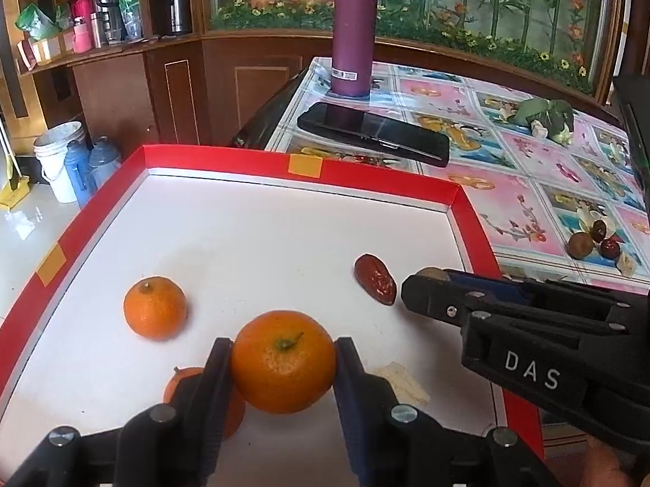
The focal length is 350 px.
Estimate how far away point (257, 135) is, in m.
0.354
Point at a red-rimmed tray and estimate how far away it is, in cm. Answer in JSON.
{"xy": [473, 214], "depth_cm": 21.8}
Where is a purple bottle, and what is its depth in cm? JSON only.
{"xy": [355, 29], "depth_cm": 40.7}
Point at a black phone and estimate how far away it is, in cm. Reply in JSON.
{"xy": [371, 133], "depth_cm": 34.5}
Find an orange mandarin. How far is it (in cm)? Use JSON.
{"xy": [284, 360], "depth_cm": 9.9}
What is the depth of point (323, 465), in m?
0.127
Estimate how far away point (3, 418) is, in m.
0.122
